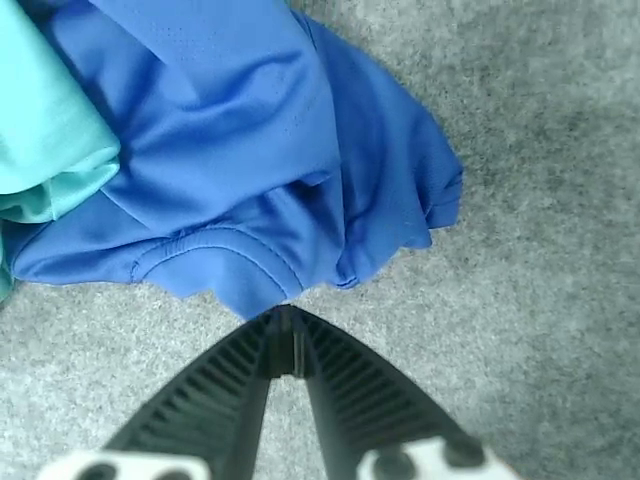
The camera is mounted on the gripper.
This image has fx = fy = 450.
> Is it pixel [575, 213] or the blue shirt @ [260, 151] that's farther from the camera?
Pixel [575, 213]
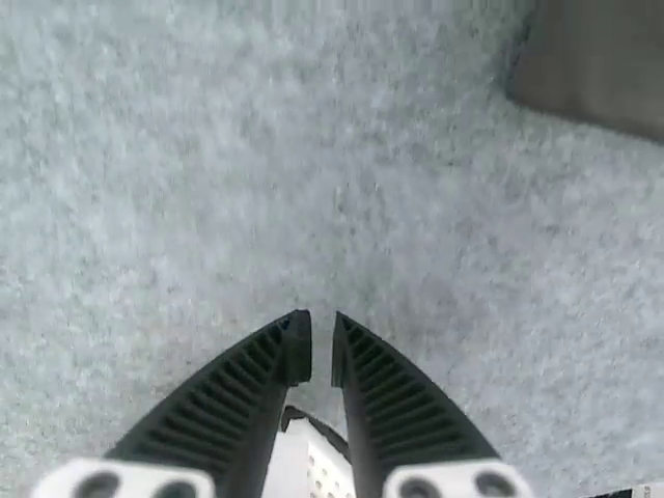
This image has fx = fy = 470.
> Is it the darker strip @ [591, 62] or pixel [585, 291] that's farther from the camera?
Pixel [585, 291]
